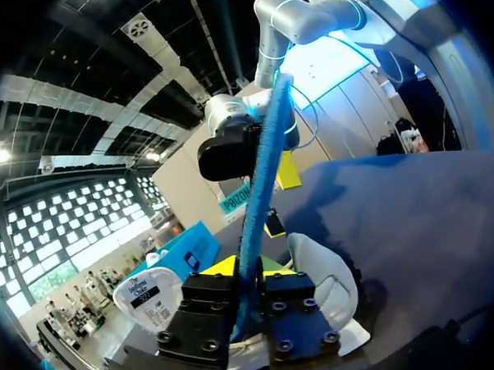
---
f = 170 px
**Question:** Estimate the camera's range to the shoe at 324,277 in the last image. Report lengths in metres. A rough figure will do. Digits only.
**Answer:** 0.1

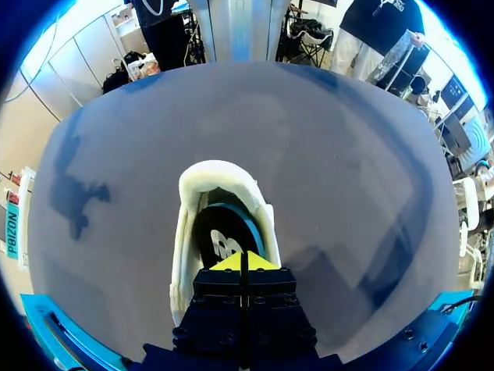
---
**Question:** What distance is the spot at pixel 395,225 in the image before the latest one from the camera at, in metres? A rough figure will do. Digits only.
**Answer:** 0.2

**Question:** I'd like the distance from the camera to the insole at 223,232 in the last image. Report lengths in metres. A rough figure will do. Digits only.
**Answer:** 0.1

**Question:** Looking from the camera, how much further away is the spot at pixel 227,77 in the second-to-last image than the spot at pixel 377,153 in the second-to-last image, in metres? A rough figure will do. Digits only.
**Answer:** 3.5

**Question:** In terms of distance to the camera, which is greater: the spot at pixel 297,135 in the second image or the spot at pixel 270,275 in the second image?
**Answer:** spot at pixel 297,135 in the second image

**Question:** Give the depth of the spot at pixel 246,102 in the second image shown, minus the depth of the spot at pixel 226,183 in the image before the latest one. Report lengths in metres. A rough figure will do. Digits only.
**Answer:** -1.6

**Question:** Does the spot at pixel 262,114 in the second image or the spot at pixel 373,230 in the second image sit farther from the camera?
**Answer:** spot at pixel 262,114 in the second image

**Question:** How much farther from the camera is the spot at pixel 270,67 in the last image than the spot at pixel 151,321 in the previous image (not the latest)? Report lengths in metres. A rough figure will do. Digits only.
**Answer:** 0.2

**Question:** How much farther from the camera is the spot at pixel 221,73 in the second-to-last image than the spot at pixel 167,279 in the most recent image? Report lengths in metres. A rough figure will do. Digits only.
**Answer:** 5.1

